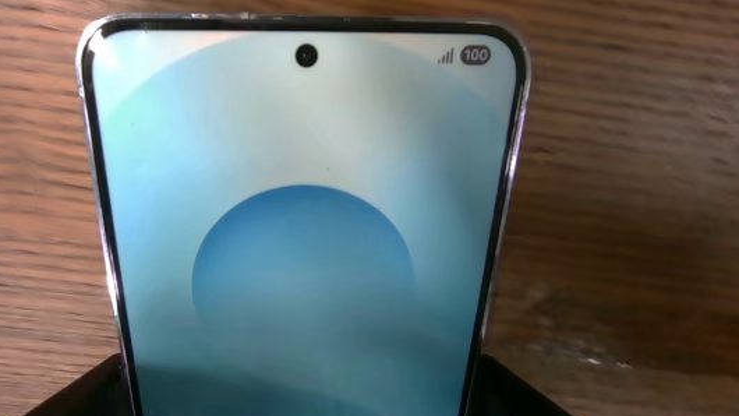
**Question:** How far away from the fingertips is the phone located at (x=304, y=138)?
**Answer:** 0.052 m, roughly.

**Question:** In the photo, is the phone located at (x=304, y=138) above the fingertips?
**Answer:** Yes.

